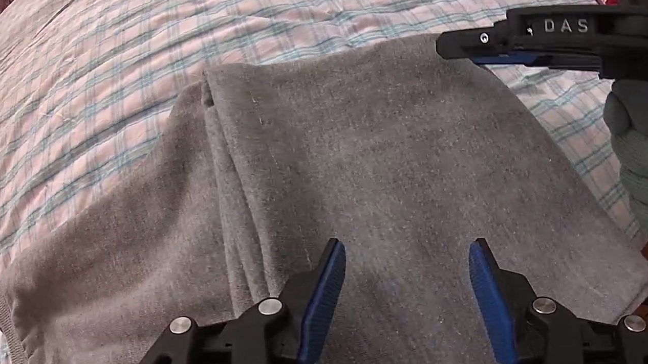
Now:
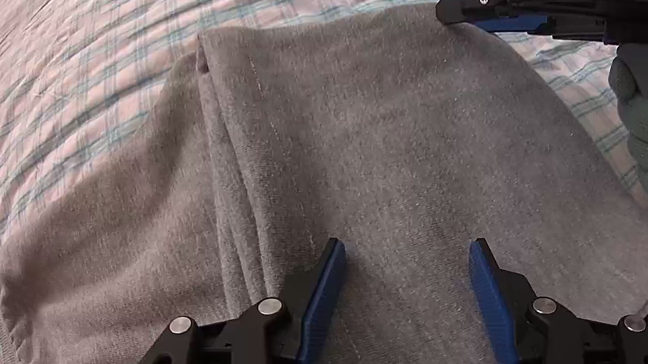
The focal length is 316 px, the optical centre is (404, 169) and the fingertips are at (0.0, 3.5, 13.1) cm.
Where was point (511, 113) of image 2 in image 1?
[492, 142]
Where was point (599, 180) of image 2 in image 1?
[576, 202]
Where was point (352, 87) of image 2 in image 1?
[345, 120]
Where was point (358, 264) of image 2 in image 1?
[352, 279]
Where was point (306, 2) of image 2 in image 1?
[302, 33]
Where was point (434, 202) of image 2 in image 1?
[419, 225]
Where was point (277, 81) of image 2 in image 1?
[276, 115]
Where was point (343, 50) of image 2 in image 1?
[336, 85]
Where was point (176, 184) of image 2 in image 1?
[185, 208]
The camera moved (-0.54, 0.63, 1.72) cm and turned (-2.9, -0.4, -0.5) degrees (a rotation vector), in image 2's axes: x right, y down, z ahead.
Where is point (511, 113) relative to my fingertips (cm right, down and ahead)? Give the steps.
Same point in image 1: (492, 142)
Lens distortion: too large to triangulate
Depth ~ 17.4 cm
Right of the camera ~ 6.2 cm
Down from the camera ~ -3.2 cm
From the fingertips = (right, down, depth) - fingertips = (6.2, -3.2, 17.4) - (0.0, 3.5, 13.1) = (6.2, -6.7, 4.3) cm
Would the fingertips close on that exact spot? no
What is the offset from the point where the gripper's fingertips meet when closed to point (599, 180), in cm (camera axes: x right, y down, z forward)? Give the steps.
Same point in image 1: (576, 202)
Lens distortion: too large to triangulate
Depth ~ 16.3 cm
Right of the camera ~ 11.6 cm
Down from the camera ~ 0.7 cm
From the fingertips = (right, down, depth) - fingertips = (11.6, 0.7, 16.3) - (0.0, 3.5, 13.1) = (11.6, -2.8, 3.2) cm
Would the fingertips close on that exact spot? no
